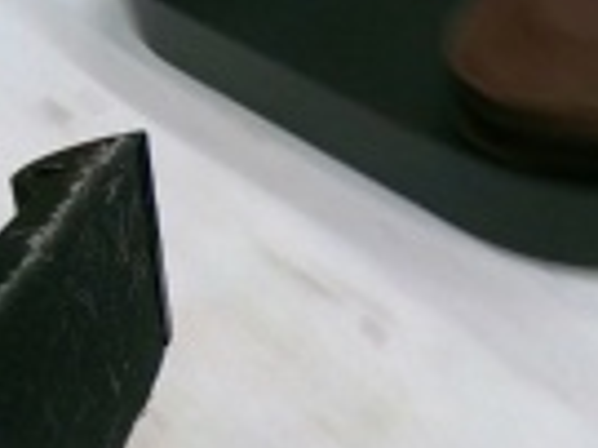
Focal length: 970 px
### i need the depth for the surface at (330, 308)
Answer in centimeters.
It's roughly 25.8 centimeters from the lens.

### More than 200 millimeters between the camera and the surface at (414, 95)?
yes

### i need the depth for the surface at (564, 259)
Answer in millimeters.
Maybe 252 millimeters.

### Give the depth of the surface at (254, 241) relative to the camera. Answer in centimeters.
Looks like 28.3 centimeters.

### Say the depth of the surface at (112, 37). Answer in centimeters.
It's about 38.2 centimeters away.

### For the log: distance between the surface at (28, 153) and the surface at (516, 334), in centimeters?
I'd say 17.9 centimeters.

